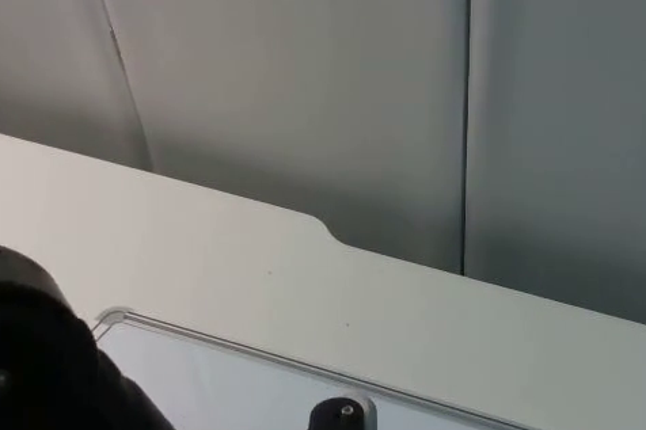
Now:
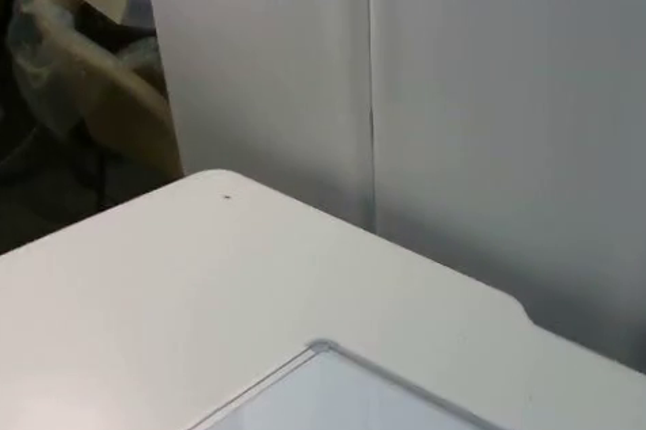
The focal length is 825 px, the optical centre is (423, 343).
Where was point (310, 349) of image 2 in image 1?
[102, 322]
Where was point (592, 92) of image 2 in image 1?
out of view
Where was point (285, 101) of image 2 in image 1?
[14, 39]
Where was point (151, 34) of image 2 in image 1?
out of view
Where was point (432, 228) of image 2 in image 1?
[214, 157]
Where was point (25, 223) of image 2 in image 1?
out of view
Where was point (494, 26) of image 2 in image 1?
out of view
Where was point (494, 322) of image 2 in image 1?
[299, 250]
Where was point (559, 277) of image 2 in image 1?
[357, 189]
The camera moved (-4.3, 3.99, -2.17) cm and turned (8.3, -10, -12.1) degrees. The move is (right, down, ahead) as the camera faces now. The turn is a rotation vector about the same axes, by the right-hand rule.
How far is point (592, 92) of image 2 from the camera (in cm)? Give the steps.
In image 1: out of view, so can't triangulate
Estimated depth ≈ 75.7 cm
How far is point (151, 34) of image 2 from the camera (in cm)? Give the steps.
In image 1: out of view, so can't triangulate
Estimated depth ≈ 191.4 cm
